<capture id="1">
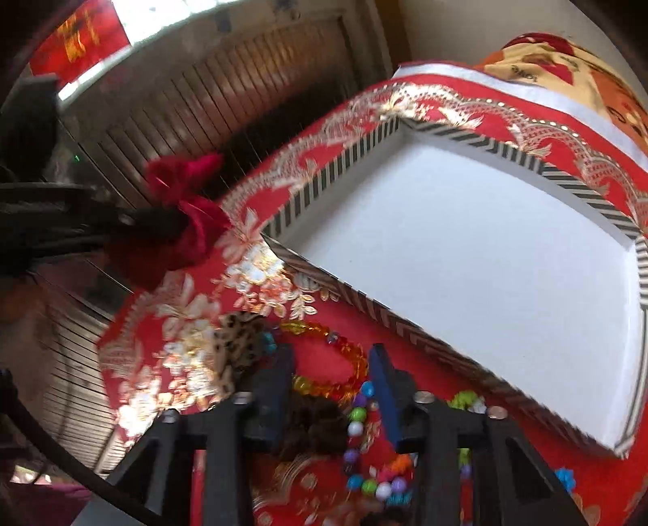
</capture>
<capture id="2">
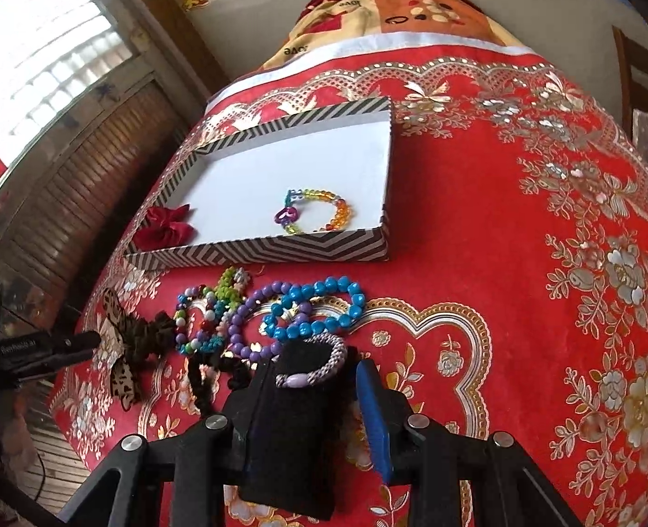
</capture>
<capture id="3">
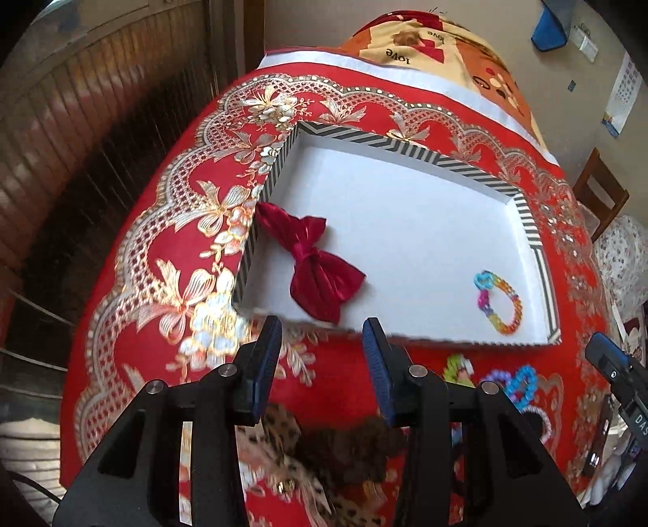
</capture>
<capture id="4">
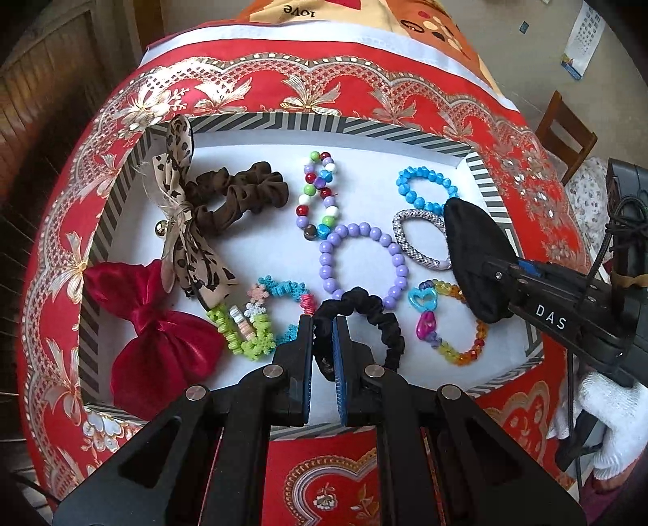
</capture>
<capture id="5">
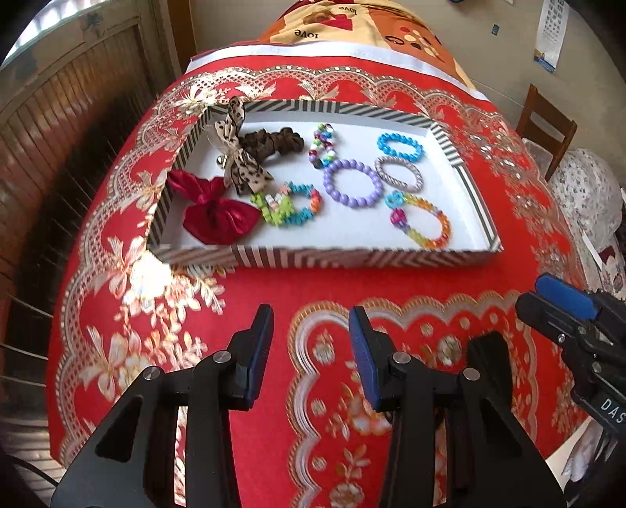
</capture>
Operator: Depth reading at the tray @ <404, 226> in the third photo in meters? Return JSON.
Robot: {"answer_m": 0.247}
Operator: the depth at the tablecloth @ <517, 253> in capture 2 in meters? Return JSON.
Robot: {"answer_m": 0.178}
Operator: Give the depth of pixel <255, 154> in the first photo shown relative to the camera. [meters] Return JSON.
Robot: {"answer_m": 0.442}
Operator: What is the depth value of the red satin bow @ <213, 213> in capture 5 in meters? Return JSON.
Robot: {"answer_m": 0.198}
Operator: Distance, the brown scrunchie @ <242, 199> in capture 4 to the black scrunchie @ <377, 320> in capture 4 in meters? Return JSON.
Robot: {"answer_m": 0.116}
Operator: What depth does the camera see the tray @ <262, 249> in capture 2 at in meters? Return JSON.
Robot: {"answer_m": 0.231}
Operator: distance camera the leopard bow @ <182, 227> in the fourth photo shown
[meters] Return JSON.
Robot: {"answer_m": 0.142}
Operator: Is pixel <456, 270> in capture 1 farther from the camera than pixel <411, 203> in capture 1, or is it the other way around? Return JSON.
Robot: {"answer": "pixel <411, 203> in capture 1"}
